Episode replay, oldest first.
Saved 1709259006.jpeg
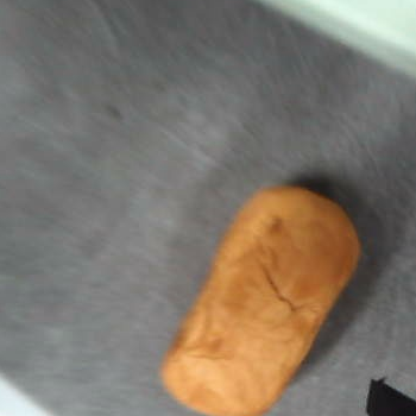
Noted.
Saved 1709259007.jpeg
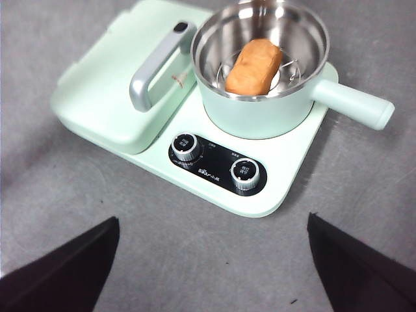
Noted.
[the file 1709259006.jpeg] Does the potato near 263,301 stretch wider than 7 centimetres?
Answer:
No
